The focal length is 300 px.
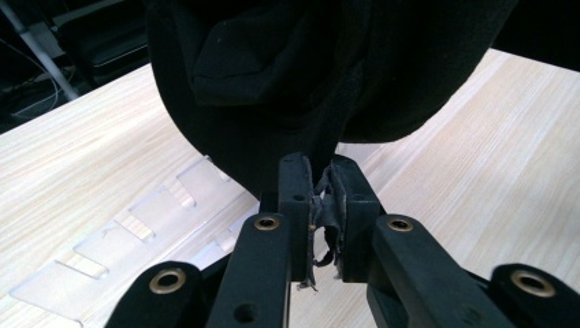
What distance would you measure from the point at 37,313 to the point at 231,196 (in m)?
0.17

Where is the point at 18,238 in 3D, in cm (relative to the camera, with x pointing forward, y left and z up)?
(27.7, 25.5, -7.0)

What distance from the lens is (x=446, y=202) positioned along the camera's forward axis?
10.33 inches

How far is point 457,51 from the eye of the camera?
0.09 meters

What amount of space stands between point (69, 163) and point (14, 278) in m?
0.13

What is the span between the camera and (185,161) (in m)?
0.32

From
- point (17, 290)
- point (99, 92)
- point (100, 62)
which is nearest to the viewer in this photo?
point (17, 290)

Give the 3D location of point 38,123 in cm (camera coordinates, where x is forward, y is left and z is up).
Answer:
(39.1, 33.3, 5.4)

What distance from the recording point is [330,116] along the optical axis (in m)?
0.10

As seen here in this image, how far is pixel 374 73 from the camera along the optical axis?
10.1 centimetres

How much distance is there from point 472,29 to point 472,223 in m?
0.21

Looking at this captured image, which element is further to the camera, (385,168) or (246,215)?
(385,168)

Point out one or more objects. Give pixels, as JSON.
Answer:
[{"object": "fabric", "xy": [308, 70]}]

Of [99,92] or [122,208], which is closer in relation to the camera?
[122,208]

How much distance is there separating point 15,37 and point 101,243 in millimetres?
1731

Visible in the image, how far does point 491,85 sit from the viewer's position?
36.2 cm

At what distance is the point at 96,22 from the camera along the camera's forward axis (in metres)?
1.01

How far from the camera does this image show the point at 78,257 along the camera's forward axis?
0.26 meters
